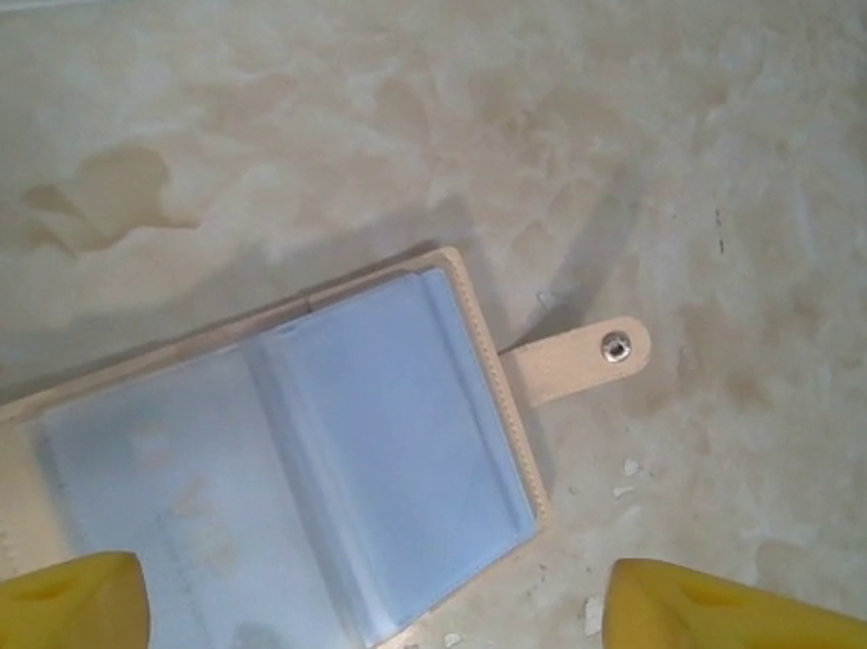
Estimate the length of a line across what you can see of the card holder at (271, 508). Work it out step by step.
Actual span: about 10.3 cm
Edge pixels: (265, 309), (391, 638)
Span in pixels = sqrt((391 - 265)^2 + (638 - 309)^2) = 352 px
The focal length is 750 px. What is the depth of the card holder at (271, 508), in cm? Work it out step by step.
Depth = focal length * actual span / span in pixels = 750 * 10.3 / 352 = 21.9 cm
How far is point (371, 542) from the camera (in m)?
0.218
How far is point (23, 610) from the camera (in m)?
0.074
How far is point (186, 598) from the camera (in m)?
0.195
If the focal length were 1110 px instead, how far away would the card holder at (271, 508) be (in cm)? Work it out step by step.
Depth = focal length * actual span / span in pixels = 1110 * 10.3 / 352 = 32.5 cm
